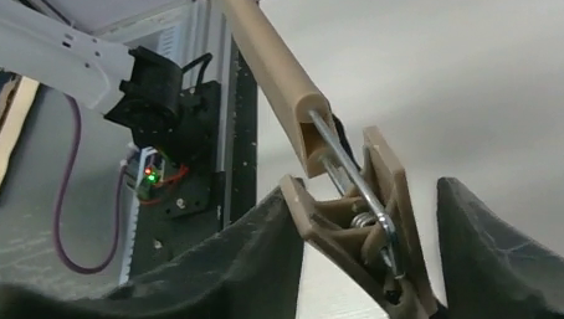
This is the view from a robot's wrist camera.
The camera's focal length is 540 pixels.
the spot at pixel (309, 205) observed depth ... 131 mm
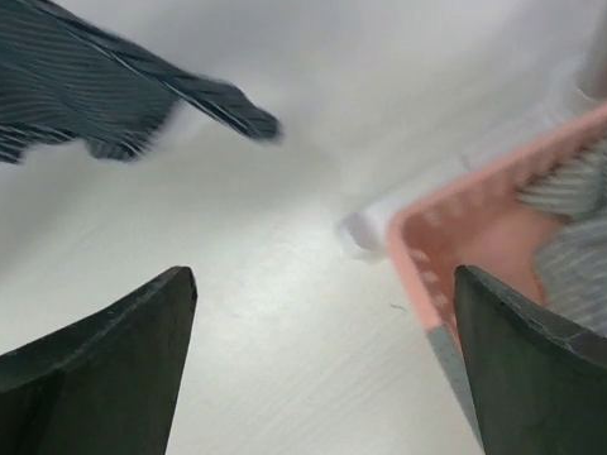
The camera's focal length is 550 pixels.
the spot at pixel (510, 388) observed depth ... 103 mm
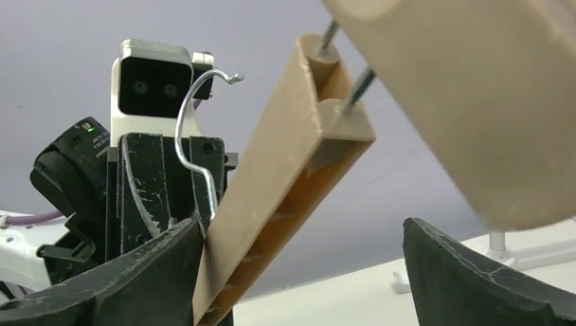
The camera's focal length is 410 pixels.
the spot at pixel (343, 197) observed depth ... 780 mm
